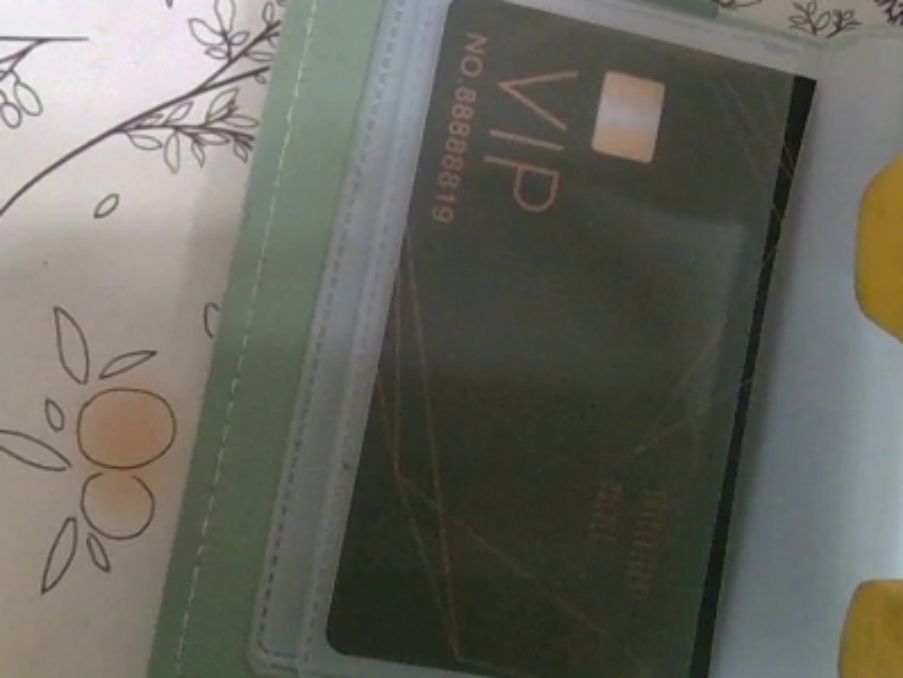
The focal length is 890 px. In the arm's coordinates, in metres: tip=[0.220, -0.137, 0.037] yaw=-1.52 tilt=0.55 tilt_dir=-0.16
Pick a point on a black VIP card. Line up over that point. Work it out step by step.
Black VIP card: at (562, 381)
Where the gripper would land: (393, 585)
Offset right in the image ~ 0.021 m
Offset up in the image ~ 0.026 m
Image right, in the arm's axes = (cos(yaw), sin(yaw)) = (cos(-1.52), sin(-1.52)) = (0.051, -0.999)
Image up, in the arm's axes = (-sin(yaw), cos(yaw)) = (0.999, 0.051)
Move = offset right * image right + offset up * image up = 0.021 * (0.051, -0.999) + 0.026 * (0.999, 0.051) = (0.027, -0.020) m
Target = tip + move = (0.220, -0.137) + (0.027, -0.020) = (0.247, -0.157) m
Length of the move = sqrt(0.027**2 + (-0.020)**2) = 0.034 m
Lined up already (within 0.02 m)? 0.034 >= 0.02, so no
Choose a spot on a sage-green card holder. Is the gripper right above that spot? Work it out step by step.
Sage-green card holder: at (549, 481)
Where the gripper would land: (393, 585)
Offset right in the image ~ 0.020 m
Offset up in the image ~ 0.013 m
Image right, in the arm's axes = (cos(yaw), sin(yaw)) = (cos(-1.52), sin(-1.52)) = (0.051, -0.999)
Image up, in the arm's axes = (-sin(yaw), cos(yaw)) = (0.999, 0.051)
Move = offset right * image right + offset up * image up = 0.020 * (0.051, -0.999) + 0.013 * (0.999, 0.051) = (0.014, -0.019) m
Target = tip + move = (0.220, -0.137) + (0.014, -0.019) = (0.234, -0.156) m
Length of the move = sqrt(0.014**2 + (-0.019)**2) = 0.024 m
Lined up (within 0.02 m)? 0.024 >= 0.02, so no
